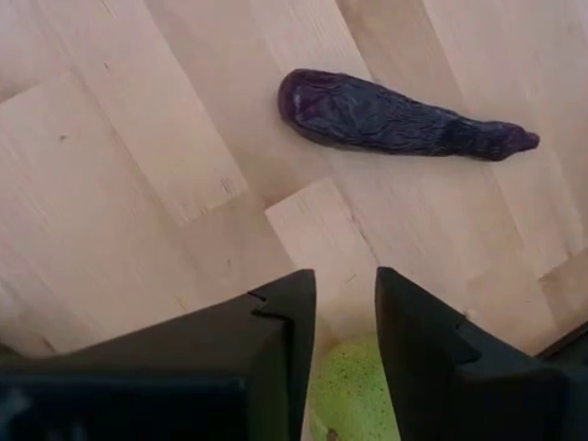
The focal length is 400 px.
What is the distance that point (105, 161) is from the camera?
0.212 m

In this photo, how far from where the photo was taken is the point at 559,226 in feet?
0.861

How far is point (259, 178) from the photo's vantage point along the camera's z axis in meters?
0.226

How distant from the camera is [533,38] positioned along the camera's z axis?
0.239 m

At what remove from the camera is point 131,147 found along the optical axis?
21.3 cm

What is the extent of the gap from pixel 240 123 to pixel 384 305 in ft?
0.506

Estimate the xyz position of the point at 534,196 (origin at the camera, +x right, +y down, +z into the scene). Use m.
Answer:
(0.159, -0.016, 0.256)

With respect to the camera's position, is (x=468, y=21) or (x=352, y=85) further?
(x=468, y=21)

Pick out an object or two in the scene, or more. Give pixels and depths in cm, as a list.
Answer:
- eggplant (406, 116): 20.1 cm

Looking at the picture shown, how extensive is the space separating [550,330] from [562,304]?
2.0cm

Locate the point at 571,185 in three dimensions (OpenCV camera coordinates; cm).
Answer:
(18.6, -2.3, 25.9)

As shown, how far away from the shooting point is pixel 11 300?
21.5 centimetres

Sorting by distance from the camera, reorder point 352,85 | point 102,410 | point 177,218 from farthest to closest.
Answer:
point 177,218 → point 352,85 → point 102,410

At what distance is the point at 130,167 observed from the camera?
21.5 centimetres

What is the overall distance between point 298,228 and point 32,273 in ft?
0.476

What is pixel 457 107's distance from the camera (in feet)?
0.781

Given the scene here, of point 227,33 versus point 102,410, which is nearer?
point 102,410

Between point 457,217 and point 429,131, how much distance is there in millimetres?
70
